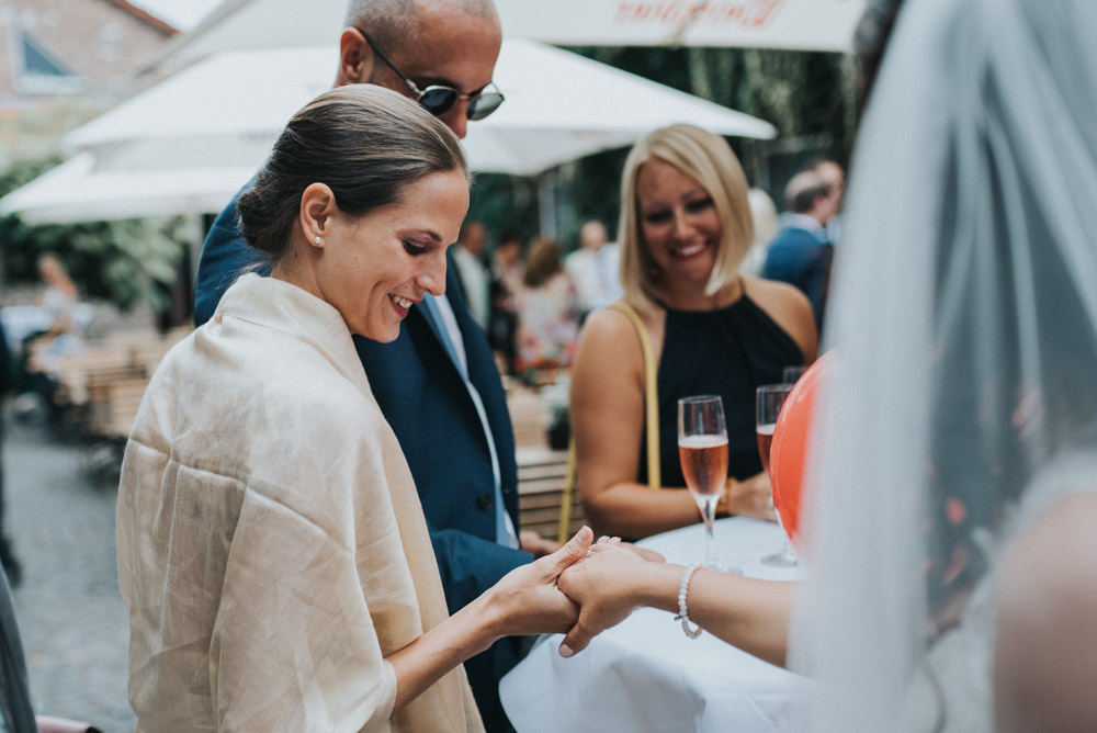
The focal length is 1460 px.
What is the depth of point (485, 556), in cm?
149.4
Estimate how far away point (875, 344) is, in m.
1.078
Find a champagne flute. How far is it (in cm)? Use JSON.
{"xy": [765, 441], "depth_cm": 164.2}
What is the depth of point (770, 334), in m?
2.055
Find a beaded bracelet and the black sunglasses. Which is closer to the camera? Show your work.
Beaded bracelet: pixel (682, 602), depth ≈ 132.6 cm
Black sunglasses: pixel (443, 93), depth ≈ 162.4 cm
Comparison: 132.6 < 162.4
Answer: beaded bracelet
